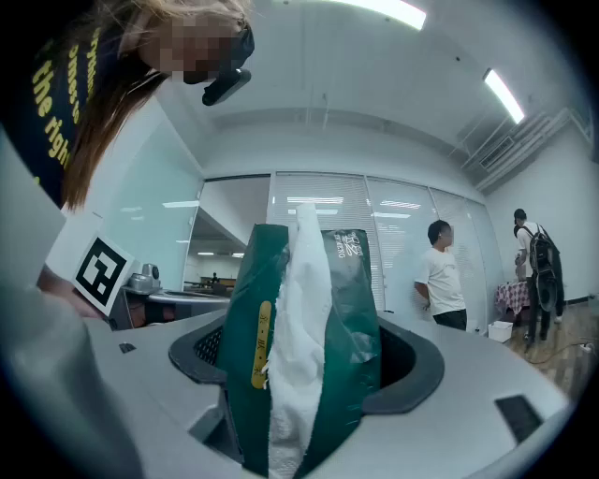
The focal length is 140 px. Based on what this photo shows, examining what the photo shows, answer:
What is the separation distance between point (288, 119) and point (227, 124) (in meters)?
0.979

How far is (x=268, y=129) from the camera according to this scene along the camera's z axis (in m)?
1.722

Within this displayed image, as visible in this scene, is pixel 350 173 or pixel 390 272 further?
pixel 350 173

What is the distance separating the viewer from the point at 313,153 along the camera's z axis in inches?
62.98

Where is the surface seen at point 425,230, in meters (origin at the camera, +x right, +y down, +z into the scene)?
(1.536, -0.104, 1.376)

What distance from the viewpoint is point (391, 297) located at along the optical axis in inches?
45.10

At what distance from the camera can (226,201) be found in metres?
2.256

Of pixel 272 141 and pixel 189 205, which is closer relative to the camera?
pixel 189 205

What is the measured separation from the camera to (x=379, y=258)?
1.266m

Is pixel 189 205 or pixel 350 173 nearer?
pixel 189 205

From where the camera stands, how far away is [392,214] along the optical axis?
4.665ft

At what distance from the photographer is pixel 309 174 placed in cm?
152.7

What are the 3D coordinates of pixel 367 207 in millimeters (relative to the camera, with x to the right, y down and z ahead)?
(749, -352, 1440)

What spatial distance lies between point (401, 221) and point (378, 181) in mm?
568

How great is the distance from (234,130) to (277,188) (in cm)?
135.8

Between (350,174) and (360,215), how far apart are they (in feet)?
1.765

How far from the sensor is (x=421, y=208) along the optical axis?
147.4 centimetres
